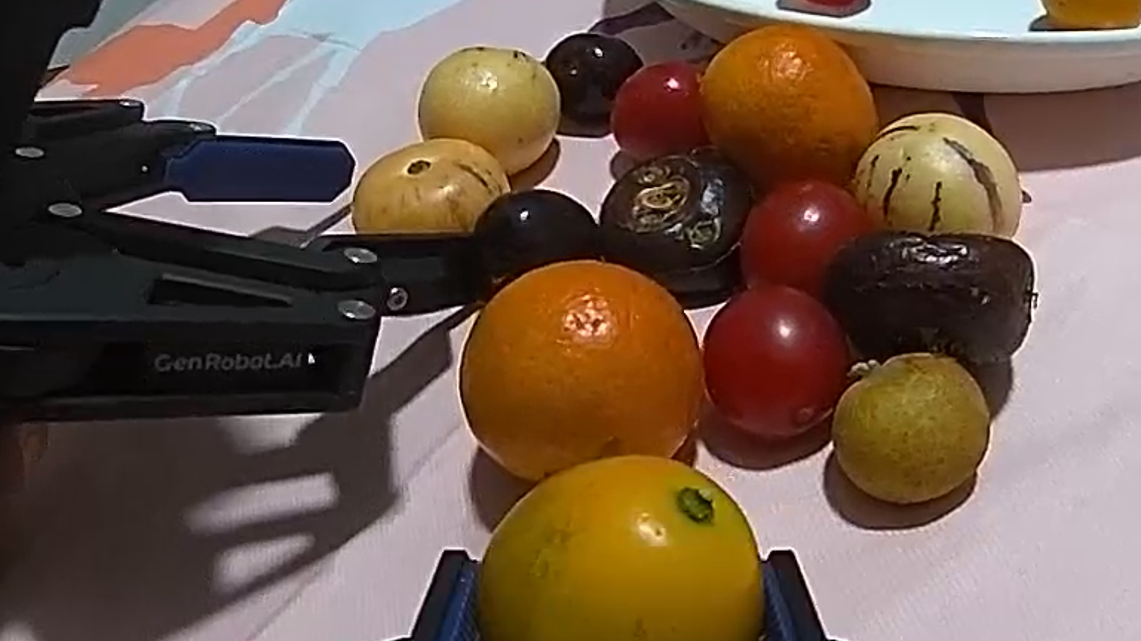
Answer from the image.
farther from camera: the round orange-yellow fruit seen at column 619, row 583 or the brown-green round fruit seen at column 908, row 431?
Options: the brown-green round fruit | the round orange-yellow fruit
the brown-green round fruit

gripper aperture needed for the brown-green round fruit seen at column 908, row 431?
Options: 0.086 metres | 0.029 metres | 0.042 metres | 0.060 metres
0.029 metres

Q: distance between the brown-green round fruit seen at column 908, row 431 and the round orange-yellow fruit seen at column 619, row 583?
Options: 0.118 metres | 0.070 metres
0.070 metres

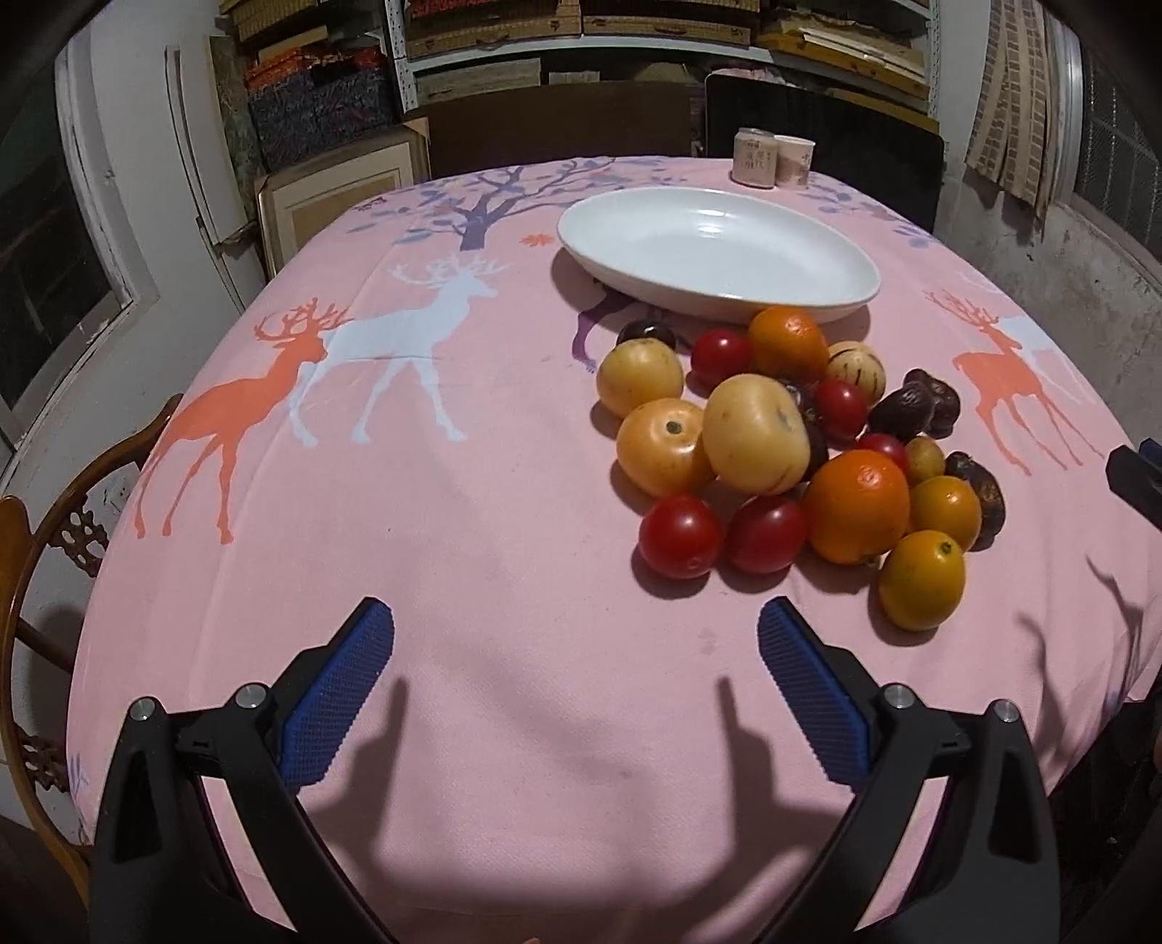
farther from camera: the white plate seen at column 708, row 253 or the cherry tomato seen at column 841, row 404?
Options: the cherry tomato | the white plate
the white plate

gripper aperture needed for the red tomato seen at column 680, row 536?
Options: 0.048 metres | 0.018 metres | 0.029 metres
0.029 metres

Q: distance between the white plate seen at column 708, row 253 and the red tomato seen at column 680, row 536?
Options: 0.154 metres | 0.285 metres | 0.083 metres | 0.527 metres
0.285 metres

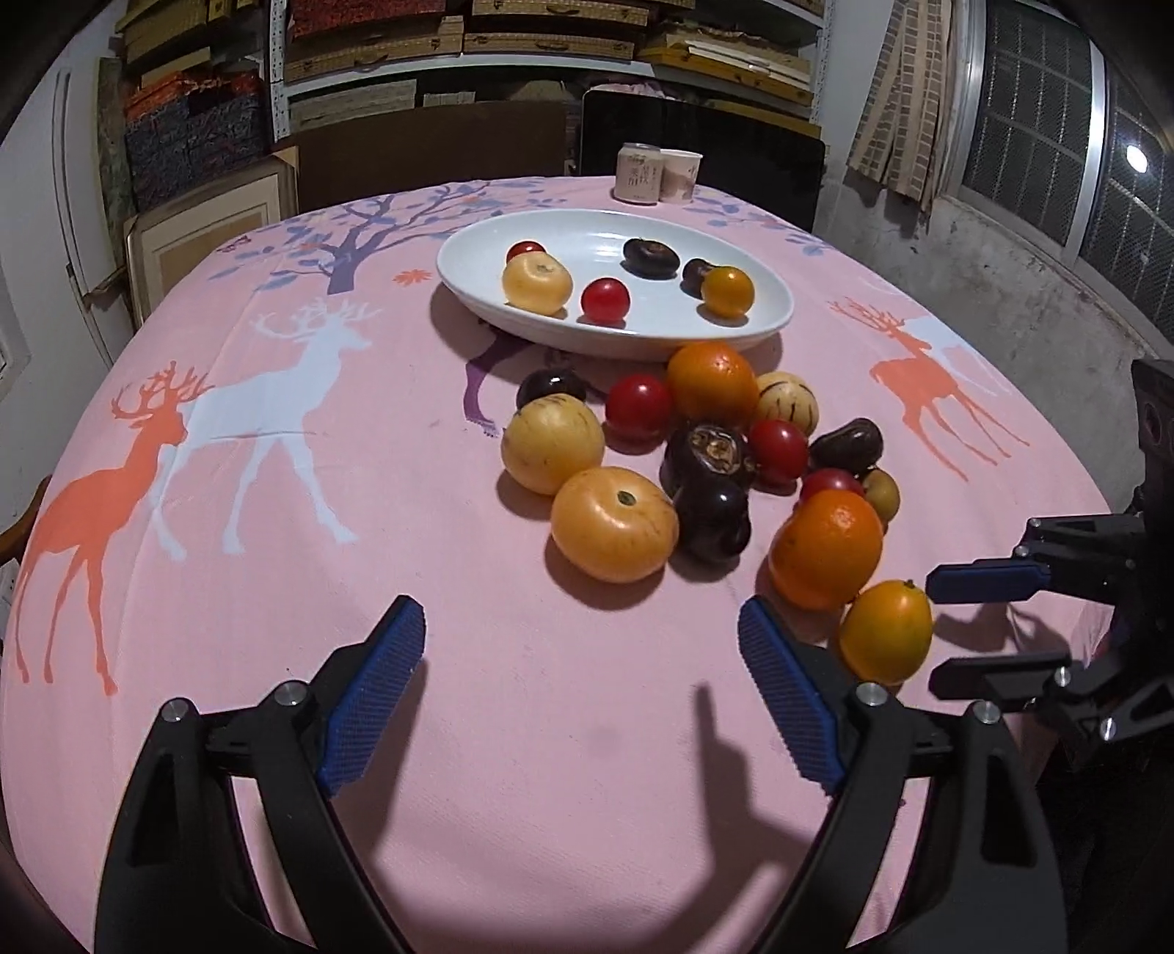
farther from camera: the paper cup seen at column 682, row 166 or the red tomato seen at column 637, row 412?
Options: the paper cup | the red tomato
the paper cup

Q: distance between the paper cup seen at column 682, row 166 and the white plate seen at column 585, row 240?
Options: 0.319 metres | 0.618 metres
0.319 metres

